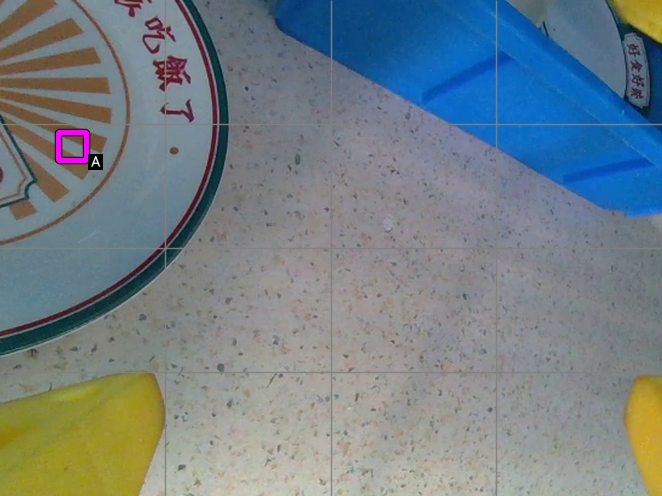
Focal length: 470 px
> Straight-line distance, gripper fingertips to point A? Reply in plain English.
It's 15.6 cm.
